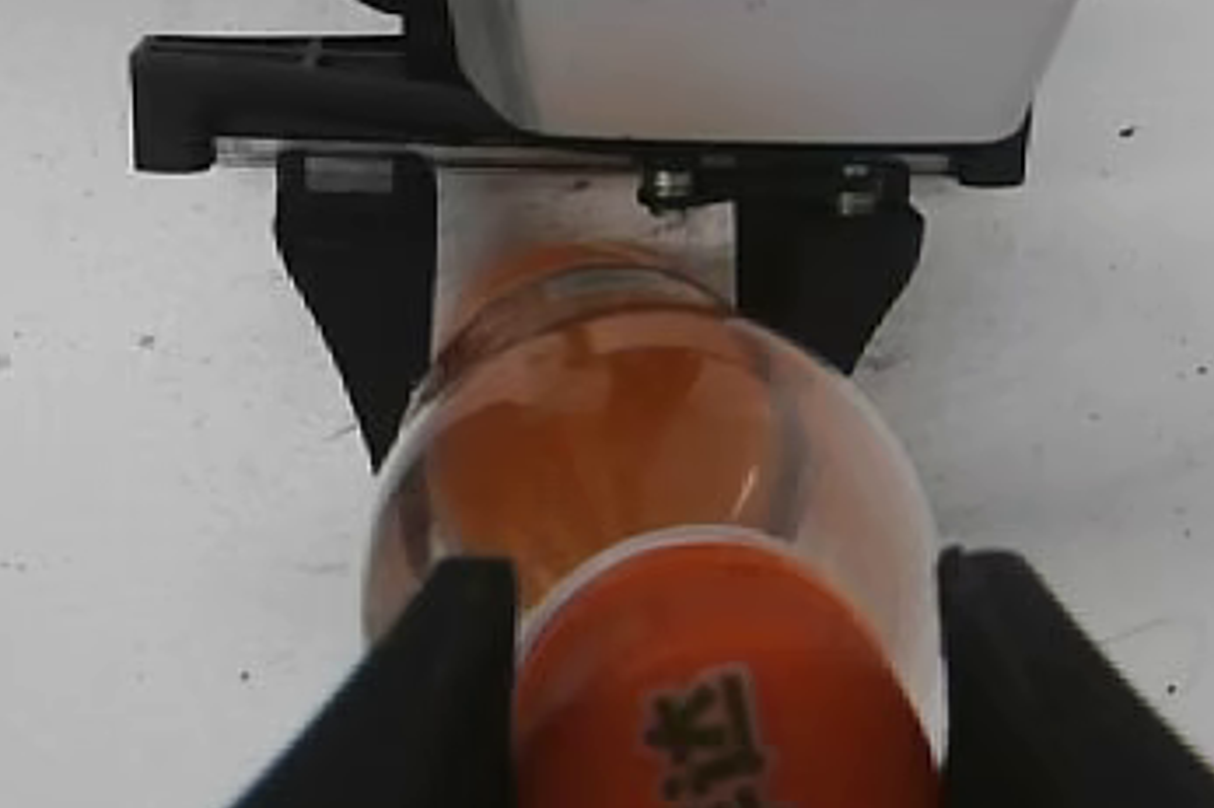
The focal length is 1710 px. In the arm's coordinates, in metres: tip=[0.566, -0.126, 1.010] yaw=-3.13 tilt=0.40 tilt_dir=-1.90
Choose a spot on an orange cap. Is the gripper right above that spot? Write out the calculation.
Orange cap: at (725, 778)
Going straight down, the gripper lands at: (733, 706)
Error right in the picture ≈ -0.004 m
Error up in the picture ≈ 0.001 m
Picture right, in the arm's axes = (cos(yaw), sin(yaw)) = (cos(-3.13), sin(-3.13)) = (-1.000, -0.012)
Picture up, in the arm's axes = (-sin(yaw), cos(yaw)) = (0.012, -1.000)
Move = error right × picture right + error up × picture up = -0.004 × (-1.000, -0.012) + 0.001 × (0.012, -1.000) = (0.004, -0.001) m
Target = tip + move = (0.566, -0.126) + (0.004, -0.001) = (0.570, -0.127) m
Distance to move = √(0.004² + (-0.001)²) = 0.004 m
Lined up (within 0.02 m)? 0.004 < 0.02, so yes
